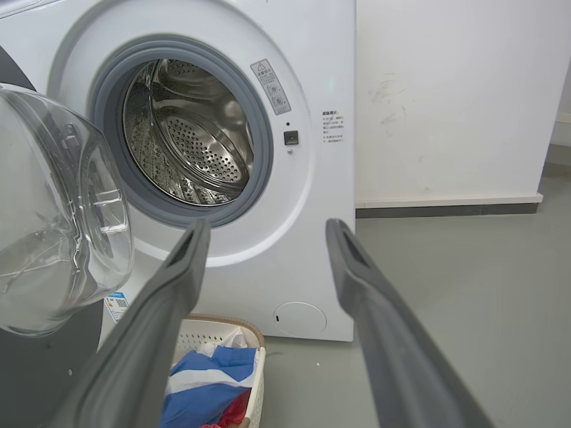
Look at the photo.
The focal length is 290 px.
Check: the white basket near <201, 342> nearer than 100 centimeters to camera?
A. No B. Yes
B
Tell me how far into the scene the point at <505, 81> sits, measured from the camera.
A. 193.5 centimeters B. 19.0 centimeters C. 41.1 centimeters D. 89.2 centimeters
D
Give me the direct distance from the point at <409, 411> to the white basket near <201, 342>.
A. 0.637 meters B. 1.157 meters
A
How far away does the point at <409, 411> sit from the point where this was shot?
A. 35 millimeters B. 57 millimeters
B
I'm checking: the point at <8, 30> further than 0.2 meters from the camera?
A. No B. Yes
B
